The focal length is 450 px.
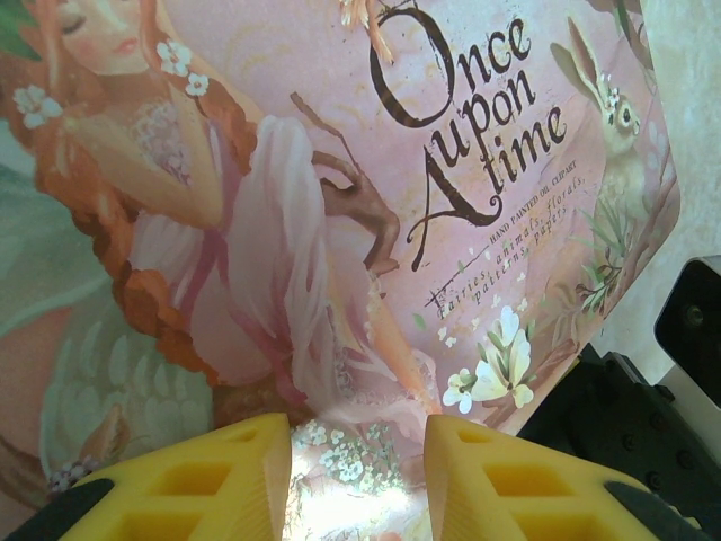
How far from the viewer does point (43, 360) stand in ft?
0.223

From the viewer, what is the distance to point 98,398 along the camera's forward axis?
0.239 feet

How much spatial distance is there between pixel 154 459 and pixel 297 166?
59 millimetres

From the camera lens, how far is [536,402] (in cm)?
14.2

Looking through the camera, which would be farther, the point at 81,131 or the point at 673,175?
the point at 673,175

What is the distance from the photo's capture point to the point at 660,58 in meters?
0.341

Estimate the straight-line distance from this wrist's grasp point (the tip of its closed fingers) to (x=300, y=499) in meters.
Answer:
0.020

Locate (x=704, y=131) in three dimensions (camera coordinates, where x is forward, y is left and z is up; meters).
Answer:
(0.396, -0.318, 0.129)

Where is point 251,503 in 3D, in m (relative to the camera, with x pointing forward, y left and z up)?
(0.064, 0.015, -0.033)

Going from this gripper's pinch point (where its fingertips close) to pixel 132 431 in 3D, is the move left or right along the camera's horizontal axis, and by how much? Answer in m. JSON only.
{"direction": "left", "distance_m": 0.039}

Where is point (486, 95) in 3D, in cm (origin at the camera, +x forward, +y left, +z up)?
(11.7, -3.5, 4.7)

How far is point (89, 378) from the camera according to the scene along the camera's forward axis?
0.235 feet

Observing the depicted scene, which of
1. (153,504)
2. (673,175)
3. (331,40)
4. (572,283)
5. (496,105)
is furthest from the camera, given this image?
(673,175)

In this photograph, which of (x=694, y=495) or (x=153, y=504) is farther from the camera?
(x=694, y=495)

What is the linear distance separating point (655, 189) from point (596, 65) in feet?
0.196

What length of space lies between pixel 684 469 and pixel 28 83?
21.1cm

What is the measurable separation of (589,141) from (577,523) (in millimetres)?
126

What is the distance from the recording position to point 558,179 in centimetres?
13.8

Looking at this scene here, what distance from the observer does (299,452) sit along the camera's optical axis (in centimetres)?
9.5

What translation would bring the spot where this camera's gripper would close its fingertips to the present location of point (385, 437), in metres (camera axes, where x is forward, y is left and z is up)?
(0.015, -0.007, -0.006)

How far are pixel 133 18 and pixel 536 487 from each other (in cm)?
10.0

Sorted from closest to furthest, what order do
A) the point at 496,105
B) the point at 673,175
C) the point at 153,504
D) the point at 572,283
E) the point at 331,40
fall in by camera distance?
1. the point at 153,504
2. the point at 331,40
3. the point at 496,105
4. the point at 572,283
5. the point at 673,175

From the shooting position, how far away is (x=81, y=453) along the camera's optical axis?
72mm

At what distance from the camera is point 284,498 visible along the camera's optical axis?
89 millimetres

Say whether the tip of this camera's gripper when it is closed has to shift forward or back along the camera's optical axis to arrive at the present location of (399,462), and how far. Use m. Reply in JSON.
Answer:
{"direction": "forward", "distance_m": 0.018}

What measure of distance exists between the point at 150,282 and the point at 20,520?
4.1 cm
